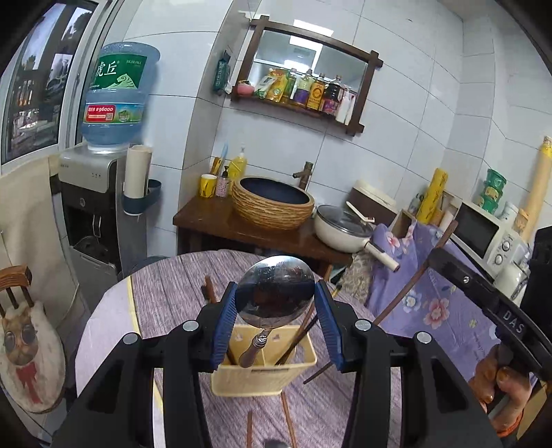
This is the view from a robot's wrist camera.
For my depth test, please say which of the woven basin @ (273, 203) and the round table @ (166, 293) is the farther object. The woven basin.
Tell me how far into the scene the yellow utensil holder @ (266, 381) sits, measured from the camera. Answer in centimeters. 26.6 cm.
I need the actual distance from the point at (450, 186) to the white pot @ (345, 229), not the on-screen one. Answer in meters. 0.938 m.
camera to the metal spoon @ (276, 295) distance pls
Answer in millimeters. 111 mm.
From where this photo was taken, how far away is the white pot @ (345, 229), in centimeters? 83.6 cm.
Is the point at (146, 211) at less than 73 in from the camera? Yes.
